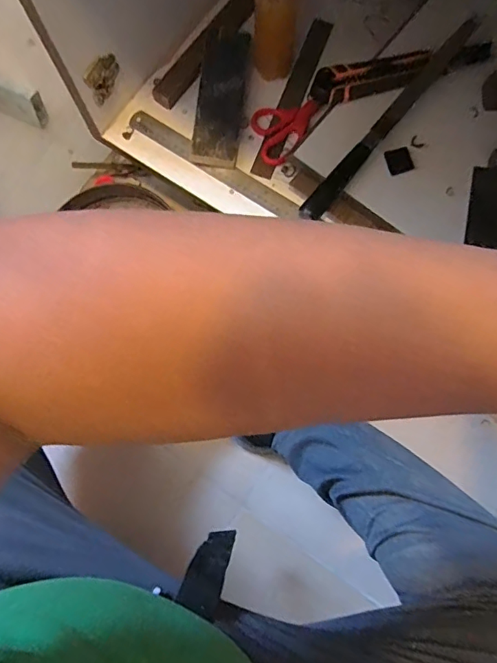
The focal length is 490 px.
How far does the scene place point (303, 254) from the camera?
6.15 inches

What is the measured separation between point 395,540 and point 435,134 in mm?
465

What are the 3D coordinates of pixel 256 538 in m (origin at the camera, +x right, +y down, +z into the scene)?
(0.011, 0.286, 0.684)

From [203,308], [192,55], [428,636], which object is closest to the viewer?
[203,308]

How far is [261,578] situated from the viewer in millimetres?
663

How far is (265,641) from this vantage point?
0.413 metres

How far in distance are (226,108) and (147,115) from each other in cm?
11.0

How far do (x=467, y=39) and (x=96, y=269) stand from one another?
25.75 inches

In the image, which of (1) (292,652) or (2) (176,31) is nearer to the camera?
(1) (292,652)

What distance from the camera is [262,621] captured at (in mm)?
419

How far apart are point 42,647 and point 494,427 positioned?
25.73 inches

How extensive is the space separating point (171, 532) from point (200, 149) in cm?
51.6

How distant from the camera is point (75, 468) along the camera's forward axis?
2.278 ft

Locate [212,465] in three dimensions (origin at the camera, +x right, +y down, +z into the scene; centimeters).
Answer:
(-5.2, 19.3, 71.0)

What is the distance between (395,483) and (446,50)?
52.1 centimetres

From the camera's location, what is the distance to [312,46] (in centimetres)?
67.7

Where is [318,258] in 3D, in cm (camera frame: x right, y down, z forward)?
(2.2, -2.3, 15.7)

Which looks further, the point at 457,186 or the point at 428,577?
the point at 457,186

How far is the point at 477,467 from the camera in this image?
71.0cm

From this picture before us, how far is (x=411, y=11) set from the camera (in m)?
0.667

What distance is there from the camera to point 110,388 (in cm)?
14.9

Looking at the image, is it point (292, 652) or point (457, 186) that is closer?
point (292, 652)

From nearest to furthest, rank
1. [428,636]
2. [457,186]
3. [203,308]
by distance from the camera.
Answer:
[203,308]
[428,636]
[457,186]
